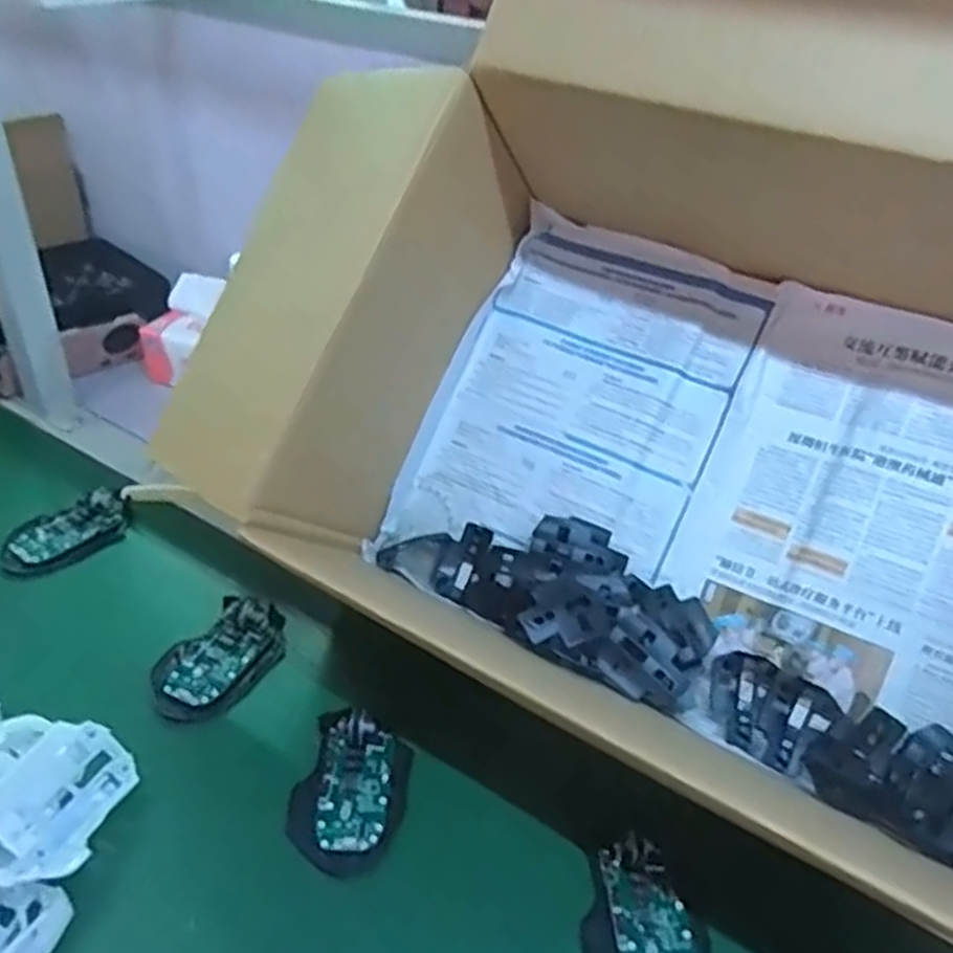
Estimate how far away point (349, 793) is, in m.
0.543
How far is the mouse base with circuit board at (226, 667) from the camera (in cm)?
63.7
